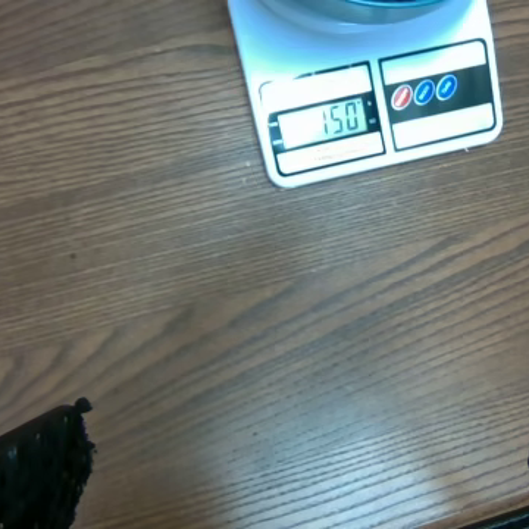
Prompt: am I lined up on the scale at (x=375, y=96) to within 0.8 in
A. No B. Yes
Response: A.

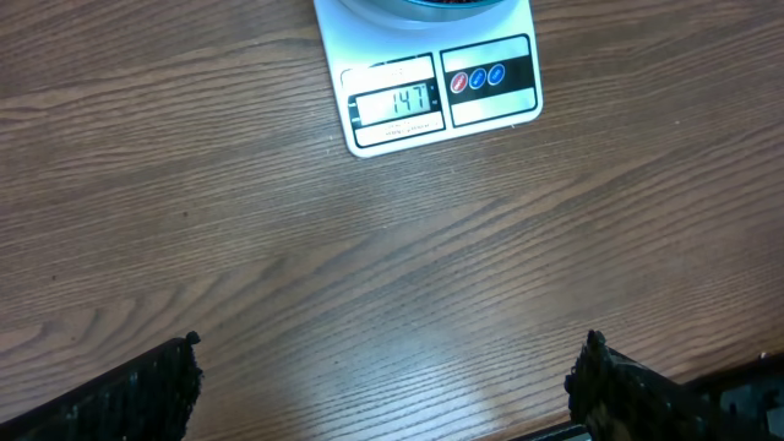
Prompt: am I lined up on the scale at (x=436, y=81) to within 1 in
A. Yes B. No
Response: B.

